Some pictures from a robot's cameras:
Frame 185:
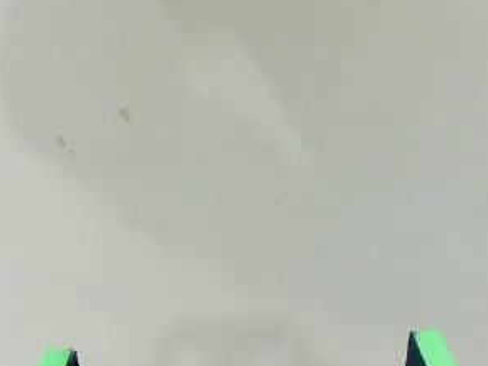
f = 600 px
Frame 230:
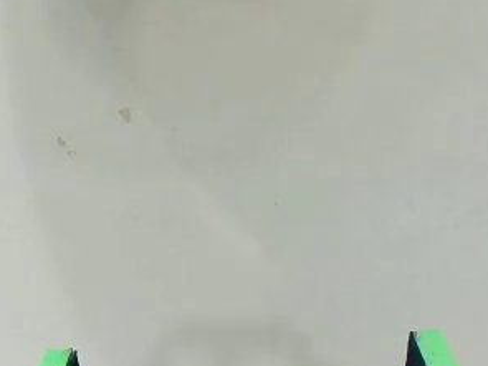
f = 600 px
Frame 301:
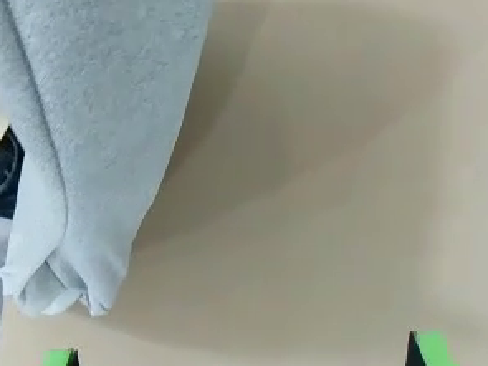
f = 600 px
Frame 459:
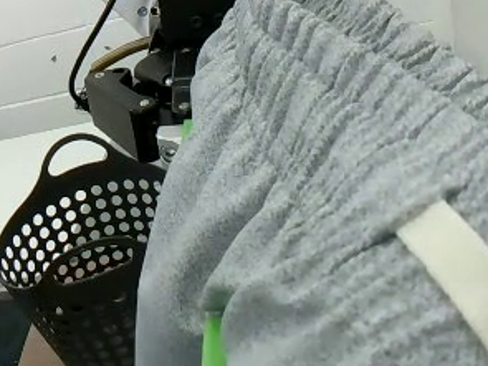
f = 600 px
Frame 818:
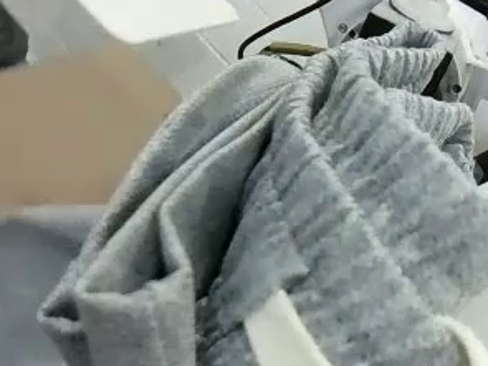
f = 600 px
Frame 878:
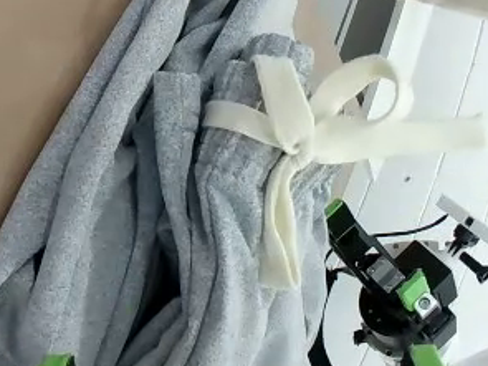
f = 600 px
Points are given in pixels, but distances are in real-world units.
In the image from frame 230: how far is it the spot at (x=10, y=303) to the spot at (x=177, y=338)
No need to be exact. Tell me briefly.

Looks like 6 in.

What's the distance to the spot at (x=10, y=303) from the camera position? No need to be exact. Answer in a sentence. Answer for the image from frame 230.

I'd say 18 in.

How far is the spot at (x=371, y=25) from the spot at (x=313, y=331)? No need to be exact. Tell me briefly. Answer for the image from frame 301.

Straight line: 10 in.

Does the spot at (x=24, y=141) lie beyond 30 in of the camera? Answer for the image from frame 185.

No

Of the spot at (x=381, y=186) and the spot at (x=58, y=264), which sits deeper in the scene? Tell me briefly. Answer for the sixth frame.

The spot at (x=381, y=186).

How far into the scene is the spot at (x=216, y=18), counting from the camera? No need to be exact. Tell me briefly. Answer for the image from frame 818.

Estimated at 45 in.

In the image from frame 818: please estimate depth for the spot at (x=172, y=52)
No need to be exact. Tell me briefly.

68 in from the camera.

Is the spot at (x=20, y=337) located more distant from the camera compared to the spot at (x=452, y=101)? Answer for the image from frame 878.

No

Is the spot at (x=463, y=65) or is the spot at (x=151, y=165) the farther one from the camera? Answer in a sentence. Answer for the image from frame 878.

I'd go with the spot at (x=463, y=65).

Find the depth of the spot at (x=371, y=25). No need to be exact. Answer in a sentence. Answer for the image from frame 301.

It's 19 in away.

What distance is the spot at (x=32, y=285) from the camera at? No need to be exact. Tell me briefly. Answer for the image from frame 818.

Approximately 17 in.

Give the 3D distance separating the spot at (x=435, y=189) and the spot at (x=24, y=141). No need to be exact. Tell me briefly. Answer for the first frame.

Around 13 in, point to point.

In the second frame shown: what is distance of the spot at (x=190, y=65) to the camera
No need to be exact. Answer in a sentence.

That's 18 in.

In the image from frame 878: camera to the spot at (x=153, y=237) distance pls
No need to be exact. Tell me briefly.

Around 9 in.

